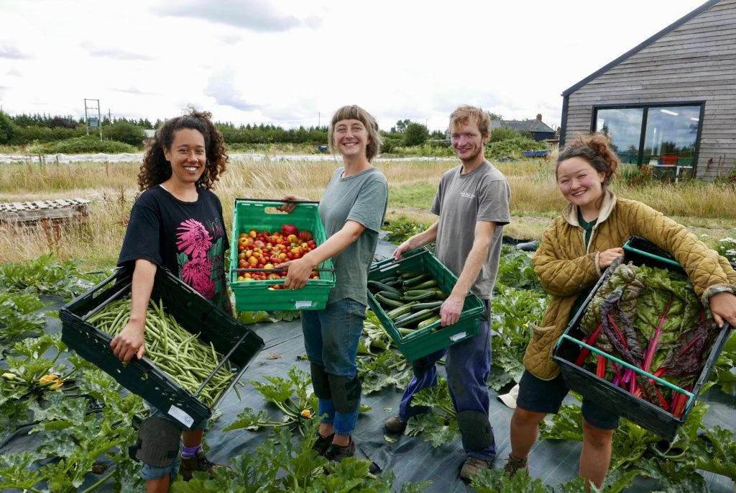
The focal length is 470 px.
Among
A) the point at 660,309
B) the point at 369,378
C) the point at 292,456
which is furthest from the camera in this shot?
the point at 369,378

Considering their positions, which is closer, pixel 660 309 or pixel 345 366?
pixel 660 309

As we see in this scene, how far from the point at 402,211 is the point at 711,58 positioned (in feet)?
34.8

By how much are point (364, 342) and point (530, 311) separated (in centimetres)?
166

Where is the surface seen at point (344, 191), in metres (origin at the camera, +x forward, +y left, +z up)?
(2.68, 0.13, 0.31)

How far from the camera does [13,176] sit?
14367mm

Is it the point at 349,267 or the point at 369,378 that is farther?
the point at 369,378

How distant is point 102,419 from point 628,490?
328 centimetres

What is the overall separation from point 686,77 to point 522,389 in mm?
16318

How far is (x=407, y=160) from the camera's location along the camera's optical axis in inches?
1129

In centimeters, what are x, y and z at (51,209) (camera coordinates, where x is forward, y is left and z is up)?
(941, 635, 75)

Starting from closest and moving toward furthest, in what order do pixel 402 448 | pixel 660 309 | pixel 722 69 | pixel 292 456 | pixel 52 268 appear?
pixel 660 309, pixel 292 456, pixel 402 448, pixel 52 268, pixel 722 69

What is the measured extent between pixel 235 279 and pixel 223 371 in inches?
19.5

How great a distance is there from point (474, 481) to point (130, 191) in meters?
13.2

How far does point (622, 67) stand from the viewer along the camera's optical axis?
15719mm

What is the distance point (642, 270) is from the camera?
2.08m

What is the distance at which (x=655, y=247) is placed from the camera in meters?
2.19

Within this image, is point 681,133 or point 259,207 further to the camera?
point 681,133

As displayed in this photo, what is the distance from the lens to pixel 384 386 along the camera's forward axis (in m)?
3.74

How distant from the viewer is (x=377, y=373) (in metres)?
3.78

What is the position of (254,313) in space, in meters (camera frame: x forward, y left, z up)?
(4.96, 1.20, -0.71)

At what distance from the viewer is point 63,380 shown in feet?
11.7

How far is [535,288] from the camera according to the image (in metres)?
5.85
